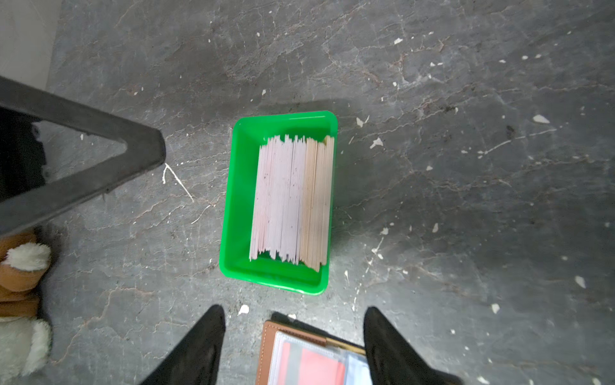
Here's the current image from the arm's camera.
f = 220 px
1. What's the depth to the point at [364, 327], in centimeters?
9.2
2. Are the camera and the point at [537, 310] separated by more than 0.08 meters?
Yep
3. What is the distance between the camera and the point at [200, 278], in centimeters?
24.1
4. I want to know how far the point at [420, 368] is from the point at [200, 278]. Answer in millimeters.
232
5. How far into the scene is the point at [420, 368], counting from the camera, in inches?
2.4
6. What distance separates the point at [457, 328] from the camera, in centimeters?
15.9
